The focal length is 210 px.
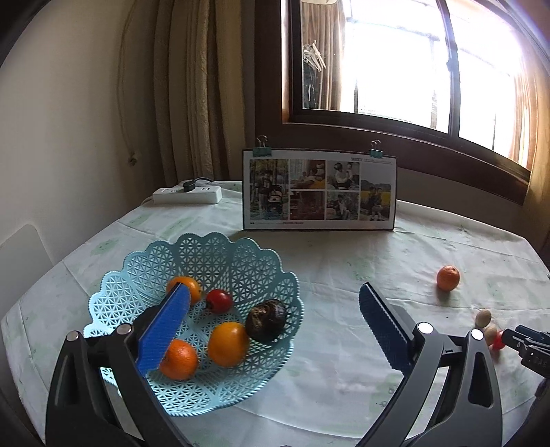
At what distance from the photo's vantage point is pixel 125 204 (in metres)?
0.685

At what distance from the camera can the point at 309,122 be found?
806mm

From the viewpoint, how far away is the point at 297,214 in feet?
1.221

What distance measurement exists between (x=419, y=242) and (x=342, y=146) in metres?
0.493

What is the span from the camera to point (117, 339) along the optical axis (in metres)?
0.055

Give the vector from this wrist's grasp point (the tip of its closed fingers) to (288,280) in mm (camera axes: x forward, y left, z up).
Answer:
(69, -15, -18)

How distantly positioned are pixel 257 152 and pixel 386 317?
0.331 metres

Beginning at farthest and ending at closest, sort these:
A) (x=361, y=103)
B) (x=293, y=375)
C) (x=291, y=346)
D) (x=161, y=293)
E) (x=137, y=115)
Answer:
1. (x=361, y=103)
2. (x=137, y=115)
3. (x=161, y=293)
4. (x=293, y=375)
5. (x=291, y=346)

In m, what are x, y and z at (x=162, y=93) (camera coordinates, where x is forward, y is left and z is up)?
(0.633, 0.437, 0.524)

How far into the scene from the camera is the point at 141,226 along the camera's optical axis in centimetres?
39.3

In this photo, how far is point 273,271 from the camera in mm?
223

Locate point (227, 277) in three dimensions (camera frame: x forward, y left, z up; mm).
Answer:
(251, 55, -64)

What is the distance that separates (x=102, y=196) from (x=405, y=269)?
894 mm

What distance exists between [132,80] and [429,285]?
1.056 meters

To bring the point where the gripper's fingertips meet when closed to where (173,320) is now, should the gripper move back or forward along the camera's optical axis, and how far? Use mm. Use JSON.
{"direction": "back", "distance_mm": 46}

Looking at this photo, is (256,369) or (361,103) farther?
(361,103)

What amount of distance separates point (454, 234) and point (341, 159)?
1.052ft

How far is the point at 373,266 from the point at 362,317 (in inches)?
3.99

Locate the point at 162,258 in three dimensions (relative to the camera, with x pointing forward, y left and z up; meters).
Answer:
(0.244, 0.142, -0.042)

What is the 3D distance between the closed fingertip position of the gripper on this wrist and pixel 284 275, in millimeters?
79

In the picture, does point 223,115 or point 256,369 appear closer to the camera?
point 256,369

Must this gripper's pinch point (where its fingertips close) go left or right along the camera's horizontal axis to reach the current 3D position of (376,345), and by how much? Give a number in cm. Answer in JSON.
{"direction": "right", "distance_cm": 10.8}

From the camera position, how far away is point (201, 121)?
0.654m

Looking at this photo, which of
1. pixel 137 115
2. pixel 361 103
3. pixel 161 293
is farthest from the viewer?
pixel 361 103

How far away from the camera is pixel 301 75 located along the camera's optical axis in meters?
0.726

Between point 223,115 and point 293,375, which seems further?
point 223,115

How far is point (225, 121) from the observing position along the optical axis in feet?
2.276
